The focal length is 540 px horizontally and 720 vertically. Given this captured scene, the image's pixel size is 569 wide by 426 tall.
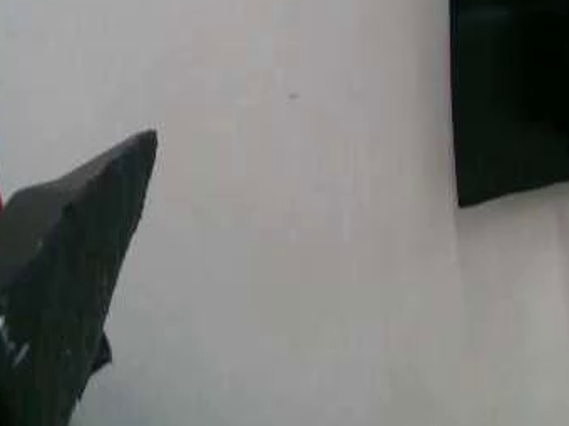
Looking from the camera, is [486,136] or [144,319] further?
[144,319]

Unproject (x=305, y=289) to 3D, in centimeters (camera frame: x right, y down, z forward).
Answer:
(2.0, 5.3, 51.0)

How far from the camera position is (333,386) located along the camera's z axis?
53.6 centimetres

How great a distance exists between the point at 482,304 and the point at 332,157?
17.9 centimetres

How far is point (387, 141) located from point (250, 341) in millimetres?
193

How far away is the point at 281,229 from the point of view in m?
0.494

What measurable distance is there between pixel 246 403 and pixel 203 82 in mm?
239

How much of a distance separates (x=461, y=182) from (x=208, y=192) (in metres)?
0.220

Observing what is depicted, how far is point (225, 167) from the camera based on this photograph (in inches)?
18.93

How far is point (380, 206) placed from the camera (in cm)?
48.4

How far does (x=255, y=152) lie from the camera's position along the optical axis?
1.561ft

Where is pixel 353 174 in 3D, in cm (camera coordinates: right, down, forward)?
(6.1, -2.6, 47.7)

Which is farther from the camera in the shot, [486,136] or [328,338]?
[328,338]

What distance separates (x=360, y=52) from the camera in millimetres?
448

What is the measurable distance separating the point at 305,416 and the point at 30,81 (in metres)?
0.340

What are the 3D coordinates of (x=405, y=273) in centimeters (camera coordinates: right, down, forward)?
(11.2, 4.1, 50.0)

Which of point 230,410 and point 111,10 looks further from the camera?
point 230,410

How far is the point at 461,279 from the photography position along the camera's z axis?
0.500 meters

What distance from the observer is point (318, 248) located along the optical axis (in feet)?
1.633

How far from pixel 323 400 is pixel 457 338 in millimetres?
137

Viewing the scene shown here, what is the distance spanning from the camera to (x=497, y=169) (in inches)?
17.51
